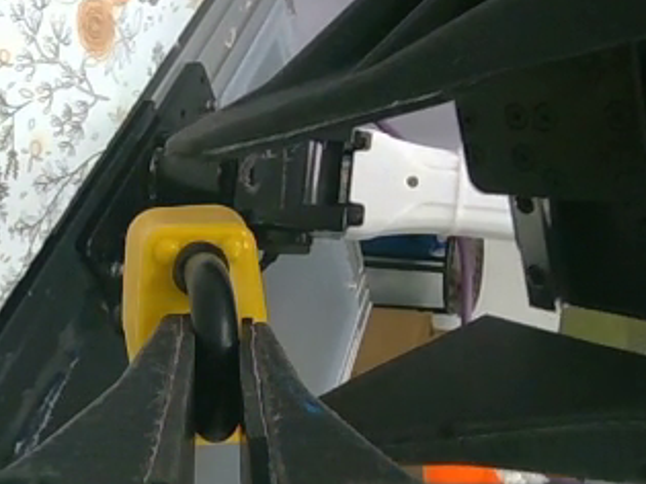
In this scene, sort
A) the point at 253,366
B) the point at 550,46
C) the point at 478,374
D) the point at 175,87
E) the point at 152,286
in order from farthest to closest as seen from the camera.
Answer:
the point at 175,87
the point at 478,374
the point at 152,286
the point at 550,46
the point at 253,366

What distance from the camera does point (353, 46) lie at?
0.176 meters

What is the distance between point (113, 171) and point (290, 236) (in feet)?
0.408

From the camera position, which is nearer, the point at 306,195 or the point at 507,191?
the point at 507,191

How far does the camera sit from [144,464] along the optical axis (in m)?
0.080

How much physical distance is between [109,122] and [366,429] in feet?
1.258

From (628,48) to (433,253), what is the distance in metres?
2.517

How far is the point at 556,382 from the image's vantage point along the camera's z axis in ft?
0.572

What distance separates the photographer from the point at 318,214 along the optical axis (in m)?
0.483

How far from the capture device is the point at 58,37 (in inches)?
17.69

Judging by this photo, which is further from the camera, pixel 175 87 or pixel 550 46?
pixel 175 87

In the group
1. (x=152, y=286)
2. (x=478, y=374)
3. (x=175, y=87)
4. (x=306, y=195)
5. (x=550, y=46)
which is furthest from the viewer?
(x=175, y=87)

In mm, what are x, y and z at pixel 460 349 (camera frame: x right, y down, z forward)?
(32, 26, 196)

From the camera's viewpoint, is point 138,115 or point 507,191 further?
point 138,115

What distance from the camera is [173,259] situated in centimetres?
15.5

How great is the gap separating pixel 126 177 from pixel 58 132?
0.232 ft

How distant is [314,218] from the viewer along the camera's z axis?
483mm

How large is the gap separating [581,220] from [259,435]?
132mm

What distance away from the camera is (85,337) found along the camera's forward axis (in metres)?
0.496

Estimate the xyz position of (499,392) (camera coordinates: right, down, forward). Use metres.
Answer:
(0.037, 0.032, 0.175)

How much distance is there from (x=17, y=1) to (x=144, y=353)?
0.357 metres

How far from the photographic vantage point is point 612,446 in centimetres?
16.1

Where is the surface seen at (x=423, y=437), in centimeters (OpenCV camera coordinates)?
(2.0, 4.0, 16.6)
